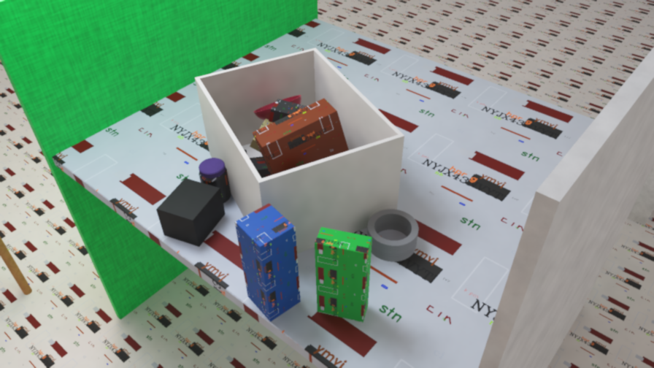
### Which is nearer in depth, the surface at column 181, row 336 or the box near column 191, row 212? Reply in plain English.
When the surface at column 181, row 336 and the box near column 191, row 212 are compared by distance to the camera, the closer is the box near column 191, row 212.

### Depth order question: does the surface at column 322, row 215 come after the surface at column 171, row 169 going away from the camera?
No

### Is the surface at column 219, row 214 farther from the camera than the surface at column 40, row 331, or is it the other way around? Reply in plain English.
Seen from the camera, of the surface at column 219, row 214 and the surface at column 40, row 331 the further one is the surface at column 40, row 331.

